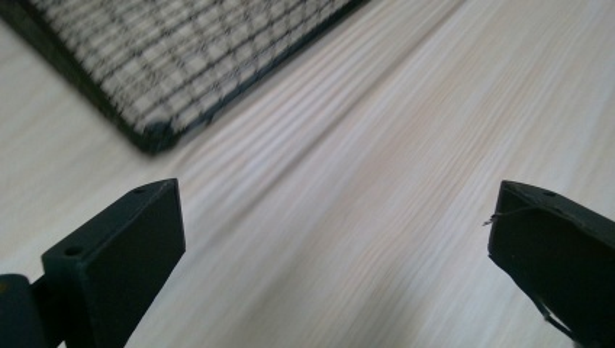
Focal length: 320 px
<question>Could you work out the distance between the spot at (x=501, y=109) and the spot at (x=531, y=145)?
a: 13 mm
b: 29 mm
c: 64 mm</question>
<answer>b</answer>
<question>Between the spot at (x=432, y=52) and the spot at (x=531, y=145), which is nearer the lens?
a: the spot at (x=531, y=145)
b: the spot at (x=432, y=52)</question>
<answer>a</answer>
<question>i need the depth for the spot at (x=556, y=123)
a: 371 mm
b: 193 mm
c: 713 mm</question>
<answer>b</answer>
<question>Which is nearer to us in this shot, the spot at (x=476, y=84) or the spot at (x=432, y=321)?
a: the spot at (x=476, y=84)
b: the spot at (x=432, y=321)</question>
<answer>b</answer>
